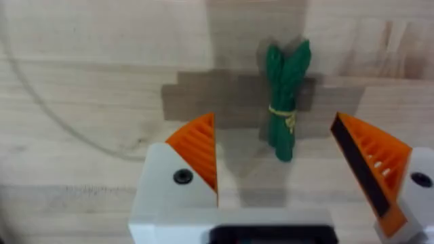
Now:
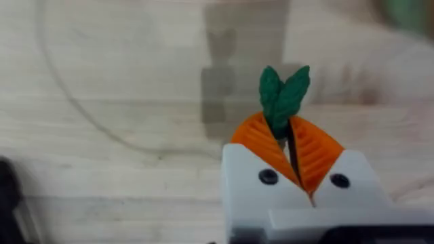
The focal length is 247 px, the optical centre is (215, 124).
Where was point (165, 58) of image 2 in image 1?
out of view
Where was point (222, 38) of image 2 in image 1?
out of view
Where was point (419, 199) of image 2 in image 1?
out of view
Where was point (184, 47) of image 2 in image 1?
out of view
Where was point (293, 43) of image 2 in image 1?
out of view
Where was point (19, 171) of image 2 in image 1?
out of view
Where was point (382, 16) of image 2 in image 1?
out of view
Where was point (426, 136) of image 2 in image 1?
out of view
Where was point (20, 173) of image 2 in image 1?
out of view
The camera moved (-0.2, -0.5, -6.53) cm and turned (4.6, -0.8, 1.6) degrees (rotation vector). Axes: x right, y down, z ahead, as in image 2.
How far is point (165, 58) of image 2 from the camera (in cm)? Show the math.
Same point in image 1: out of view, so can't triangulate
Estimated depth ~ 25.8 cm
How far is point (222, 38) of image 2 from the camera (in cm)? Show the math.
Same point in image 1: out of view, so can't triangulate
Estimated depth ~ 25.0 cm
